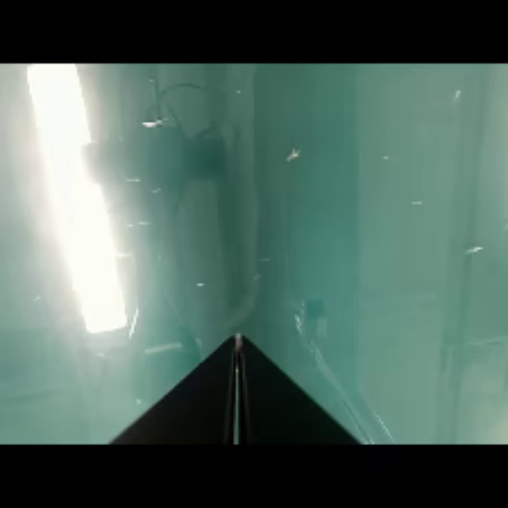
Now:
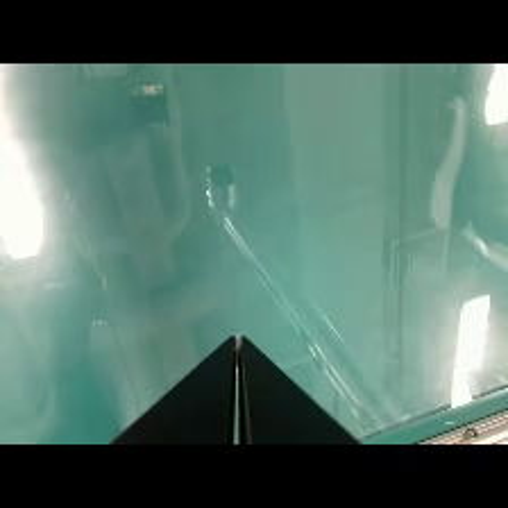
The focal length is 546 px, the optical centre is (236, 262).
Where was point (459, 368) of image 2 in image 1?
out of view
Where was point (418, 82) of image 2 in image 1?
out of view
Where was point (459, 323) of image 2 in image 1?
out of view
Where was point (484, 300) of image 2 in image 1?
out of view
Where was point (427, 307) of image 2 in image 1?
out of view
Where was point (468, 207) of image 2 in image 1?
out of view
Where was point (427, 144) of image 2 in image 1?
out of view
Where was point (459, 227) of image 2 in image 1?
out of view
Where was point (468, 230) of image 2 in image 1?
out of view
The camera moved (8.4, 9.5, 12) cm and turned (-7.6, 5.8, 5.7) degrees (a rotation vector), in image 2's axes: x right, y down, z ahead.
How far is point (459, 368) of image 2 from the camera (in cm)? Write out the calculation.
Match in image 1: out of view, so can't triangulate
Depth by eye ≈ 40.6 cm
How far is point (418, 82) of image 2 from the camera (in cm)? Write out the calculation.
Match in image 1: out of view, so can't triangulate
Depth by eye ≈ 29.2 cm
